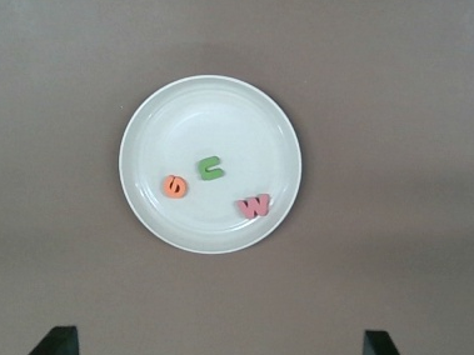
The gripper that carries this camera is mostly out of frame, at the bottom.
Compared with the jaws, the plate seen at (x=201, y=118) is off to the left.
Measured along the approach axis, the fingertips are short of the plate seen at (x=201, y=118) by 38.5 centimeters.
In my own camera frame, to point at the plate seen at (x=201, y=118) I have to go up.
